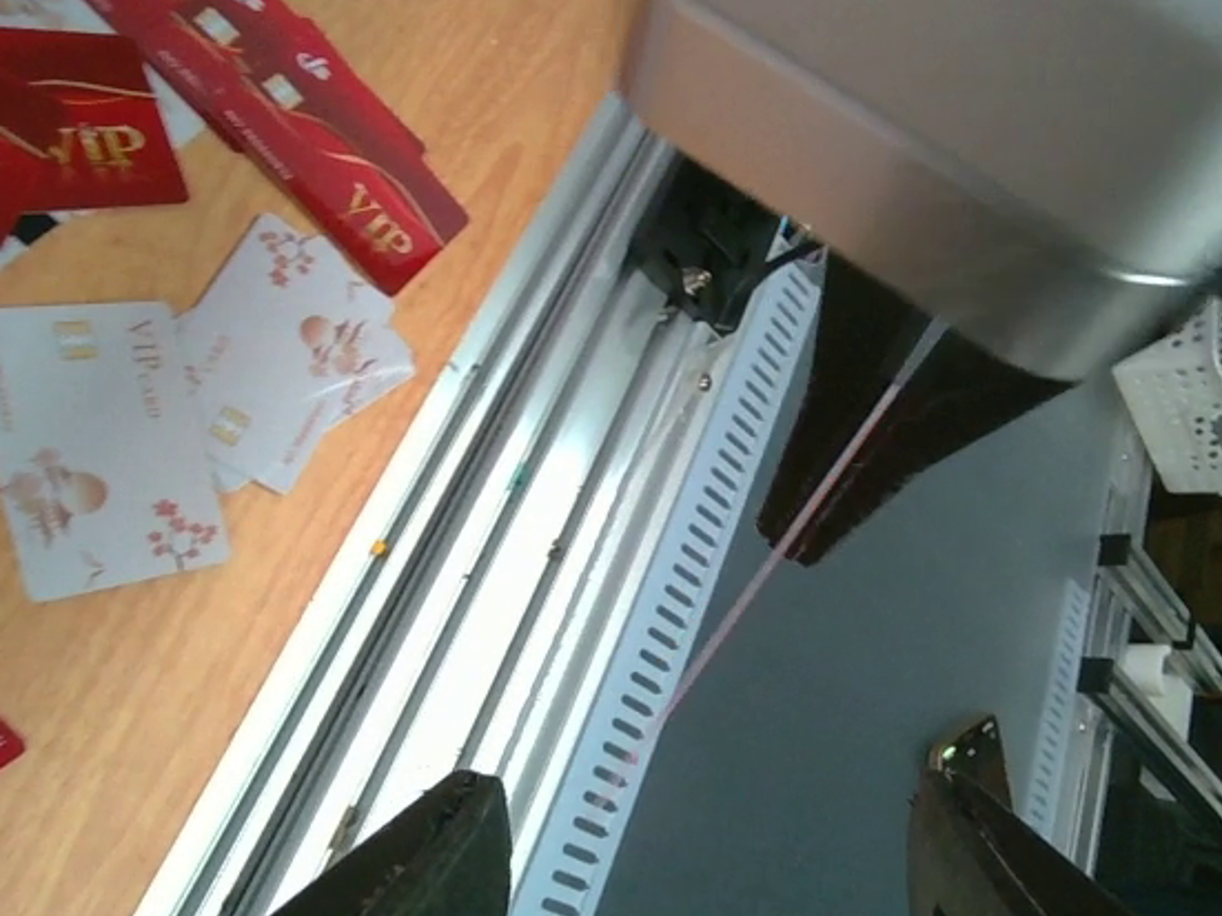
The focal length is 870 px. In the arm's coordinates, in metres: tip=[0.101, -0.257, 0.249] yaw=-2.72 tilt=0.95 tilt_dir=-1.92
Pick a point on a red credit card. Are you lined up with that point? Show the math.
Red credit card: pixel (111, 160)
Spot straight below the gripper: (172, 708)
Offset right in the image ≈ -0.036 m
Offset up in the image ≈ 0.169 m
Image right, in the arm's axes = (cos(yaw), sin(yaw)) = (cos(-2.72), sin(-2.72)) = (-0.912, -0.409)
Image up, in the arm's axes = (-sin(yaw), cos(yaw)) = (0.409, -0.912)
Move = offset right × image right + offset up × image up = -0.036 × (-0.912, -0.409) + 0.169 × (0.409, -0.912) = (0.102, -0.139) m
New position = tip + move = (0.101, -0.257) + (0.102, -0.139) = (0.203, -0.396) m
Length of the move = √(0.102² + (-0.139)²) = 0.172 m
Lined up (within 0.02 m)? 0.172 ≥ 0.02, so no
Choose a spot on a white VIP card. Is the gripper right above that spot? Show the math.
White VIP card: pixel (105, 477)
Spot straight below the gripper: (172, 708)
Offset right in the image ≈ -0.026 m
Offset up in the image ≈ 0.069 m
Image right, in the arm's axes = (cos(yaw), sin(yaw)) = (cos(-2.72), sin(-2.72)) = (-0.912, -0.409)
Image up, in the arm's axes = (-sin(yaw), cos(yaw)) = (0.409, -0.912)
Move = offset right × image right + offset up × image up = -0.026 × (-0.912, -0.409) + 0.069 × (0.409, -0.912) = (0.052, -0.052) m
New position = tip + move = (0.101, -0.257) + (0.052, -0.052) = (0.153, -0.309) m
Length of the move = √(0.052² + (-0.052)²) = 0.074 m
Lined up (within 0.02 m)? 0.074 ≥ 0.02, so no
